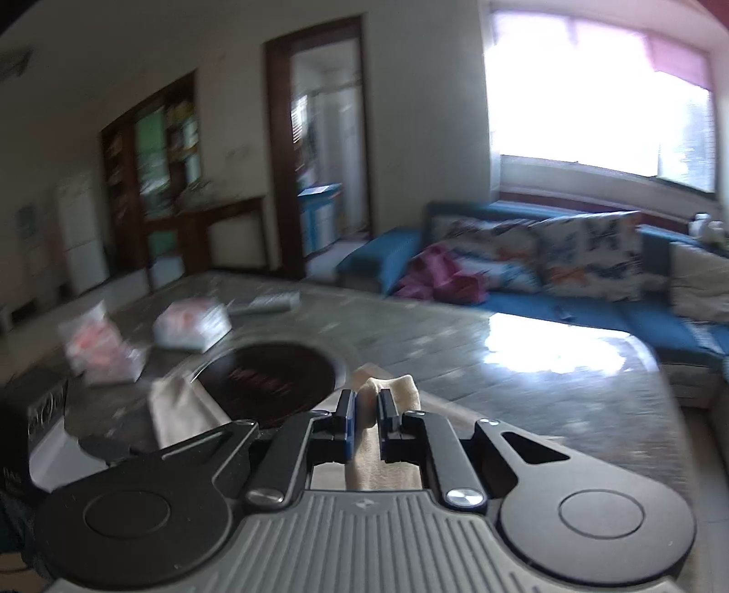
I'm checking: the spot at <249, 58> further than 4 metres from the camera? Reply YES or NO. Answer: NO
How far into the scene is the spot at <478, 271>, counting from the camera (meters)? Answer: The depth of the spot at <478, 271> is 1.6 metres.
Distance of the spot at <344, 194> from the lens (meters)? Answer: The spot at <344, 194> appears at a camera distance of 4.2 metres.
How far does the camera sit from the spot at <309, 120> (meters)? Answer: The spot at <309, 120> appears at a camera distance of 3.4 metres.
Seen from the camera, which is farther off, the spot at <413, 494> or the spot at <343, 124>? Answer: Comparing the spot at <343, 124> and the spot at <413, 494>, the more distant object is the spot at <343, 124>.
